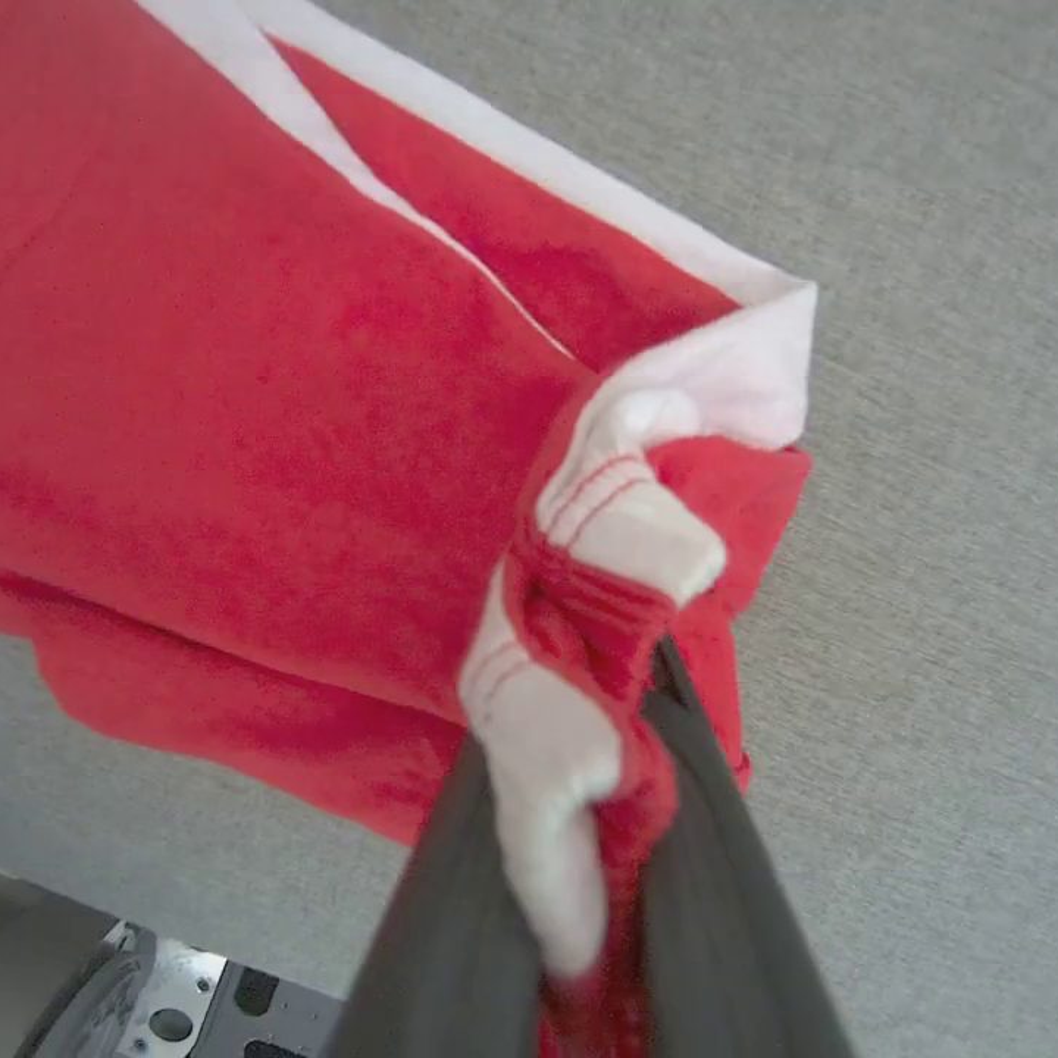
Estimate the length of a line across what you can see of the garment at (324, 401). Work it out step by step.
Real size ≈ 16.9 cm
Edges: (135, 739), (490, 109)
Size in pixels = √((490 − 135)² + (739 − 109)²) = 723 px
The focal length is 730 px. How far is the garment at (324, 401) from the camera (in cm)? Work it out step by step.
Depth = focal length × real size / size in pixels = 730 × 16.9 / 723 = 17.1 cm
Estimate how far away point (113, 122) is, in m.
0.153
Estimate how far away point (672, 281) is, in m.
0.159
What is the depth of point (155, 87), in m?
0.151
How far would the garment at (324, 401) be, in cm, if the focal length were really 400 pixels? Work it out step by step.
Depth = focal length × real size / size in pixels = 400 × 16.9 / 723 = 9.3 cm
